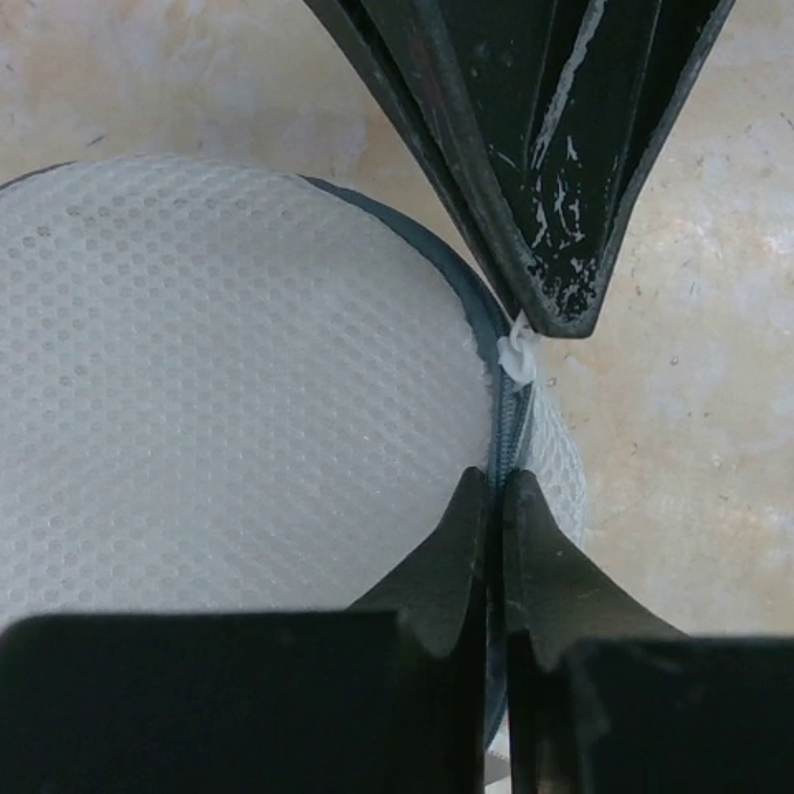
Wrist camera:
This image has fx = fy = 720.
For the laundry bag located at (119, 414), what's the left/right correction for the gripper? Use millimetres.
82 mm to the left.

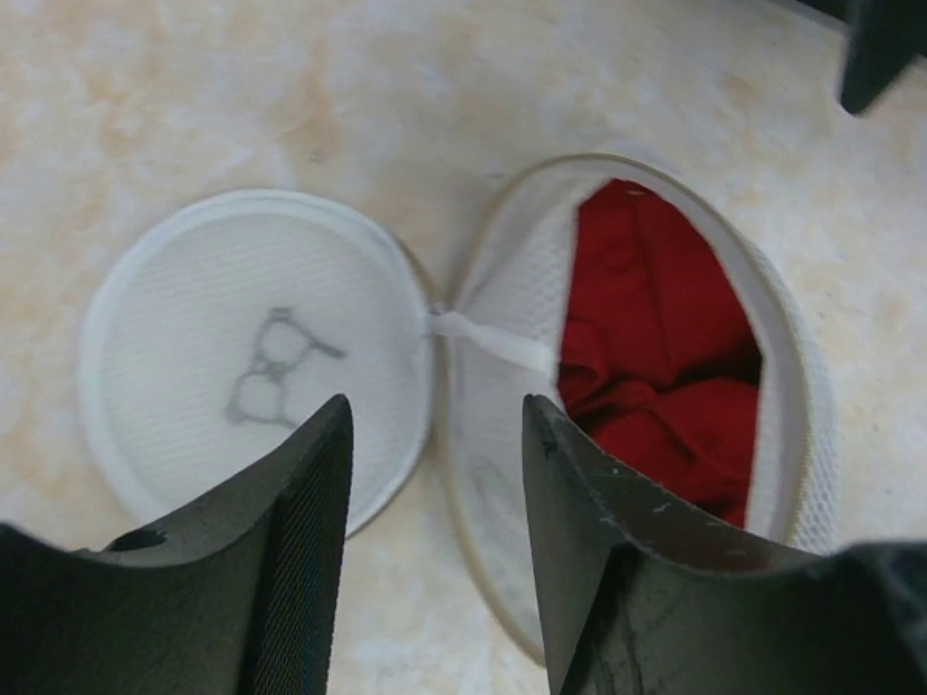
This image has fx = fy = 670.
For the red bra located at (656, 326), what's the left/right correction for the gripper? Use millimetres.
80 mm to the right.

